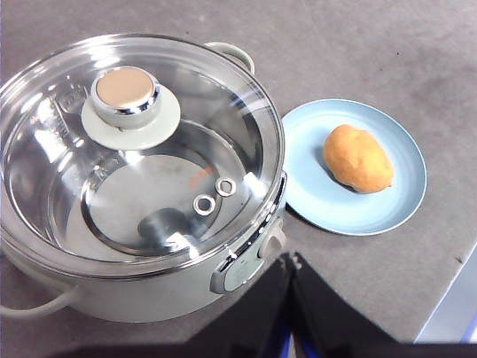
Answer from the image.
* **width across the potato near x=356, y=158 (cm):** 6.6
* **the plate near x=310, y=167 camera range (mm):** 508
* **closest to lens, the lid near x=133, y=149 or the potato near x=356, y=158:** lid
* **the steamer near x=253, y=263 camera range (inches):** 14.2
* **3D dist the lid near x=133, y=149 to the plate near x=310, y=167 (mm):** 251
